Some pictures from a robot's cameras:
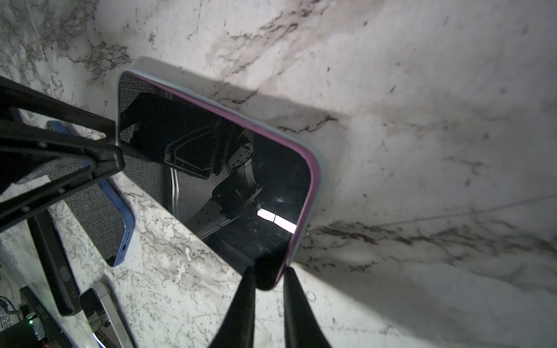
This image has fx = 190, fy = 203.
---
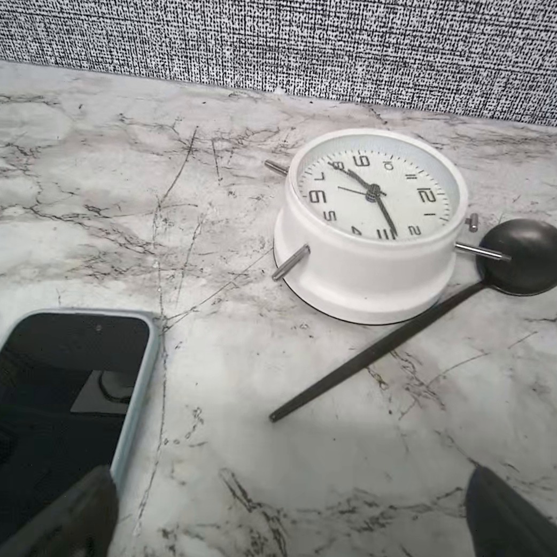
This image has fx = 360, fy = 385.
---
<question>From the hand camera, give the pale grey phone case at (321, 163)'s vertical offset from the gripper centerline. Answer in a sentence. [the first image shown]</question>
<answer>That's 49 mm up, gripper frame.</answer>
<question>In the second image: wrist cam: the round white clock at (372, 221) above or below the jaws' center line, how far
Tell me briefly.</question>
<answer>About 32 mm up.</answer>
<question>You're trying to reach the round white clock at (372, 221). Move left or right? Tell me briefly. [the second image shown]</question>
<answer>Confirmed: right.</answer>
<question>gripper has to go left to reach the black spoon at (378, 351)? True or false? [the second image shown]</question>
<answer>False</answer>
